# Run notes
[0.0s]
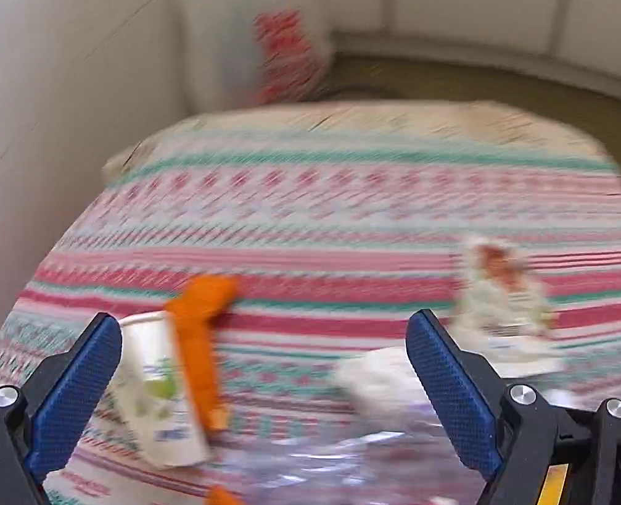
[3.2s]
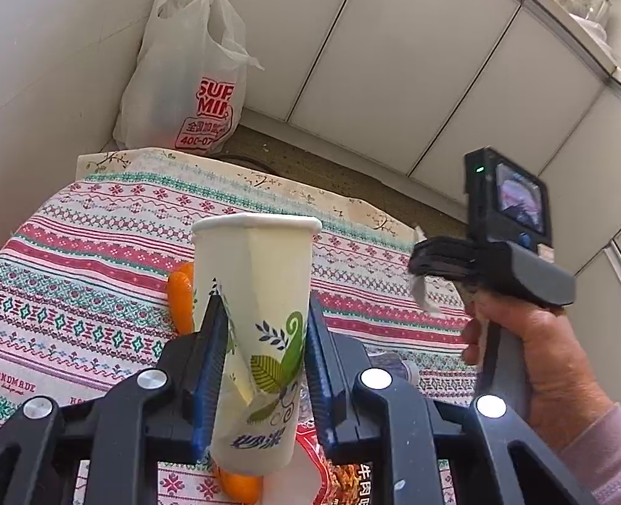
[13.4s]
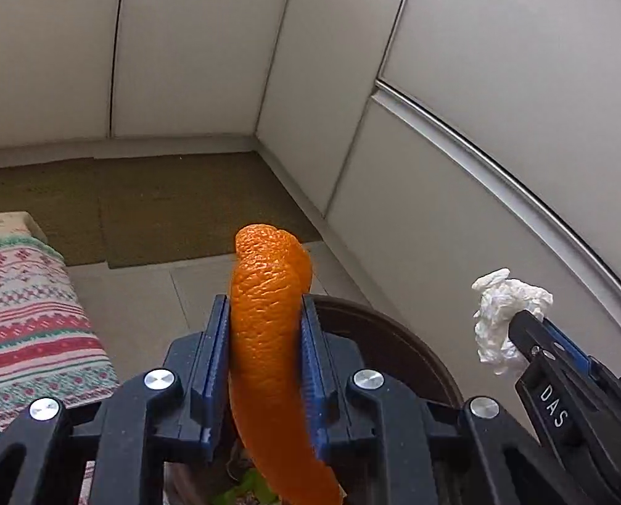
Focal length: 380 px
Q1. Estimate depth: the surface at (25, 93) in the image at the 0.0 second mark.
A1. 32.8 centimetres.

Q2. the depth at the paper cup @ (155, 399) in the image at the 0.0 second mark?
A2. 15.5 centimetres.

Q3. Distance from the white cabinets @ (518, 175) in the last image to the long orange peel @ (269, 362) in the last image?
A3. 44.9 centimetres.

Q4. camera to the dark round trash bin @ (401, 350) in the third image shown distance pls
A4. 36.4 centimetres.

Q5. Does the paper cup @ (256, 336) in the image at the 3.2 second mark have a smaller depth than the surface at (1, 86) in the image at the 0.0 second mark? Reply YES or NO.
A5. YES.

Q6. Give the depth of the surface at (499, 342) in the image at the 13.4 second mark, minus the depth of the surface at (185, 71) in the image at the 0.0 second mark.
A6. -42.7 centimetres.

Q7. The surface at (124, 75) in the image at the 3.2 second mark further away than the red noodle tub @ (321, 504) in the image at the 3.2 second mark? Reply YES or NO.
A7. YES.

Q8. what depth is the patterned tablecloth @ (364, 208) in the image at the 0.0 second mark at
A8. 27.8 centimetres.

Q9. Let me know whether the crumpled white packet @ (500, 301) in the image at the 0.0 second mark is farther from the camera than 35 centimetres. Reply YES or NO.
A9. NO.

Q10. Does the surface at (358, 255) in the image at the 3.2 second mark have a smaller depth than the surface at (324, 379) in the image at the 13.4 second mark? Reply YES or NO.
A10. NO.

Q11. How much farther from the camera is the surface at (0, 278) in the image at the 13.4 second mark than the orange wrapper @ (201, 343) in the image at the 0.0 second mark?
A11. 6.8 centimetres.

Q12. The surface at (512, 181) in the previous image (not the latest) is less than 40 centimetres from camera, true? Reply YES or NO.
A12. YES.

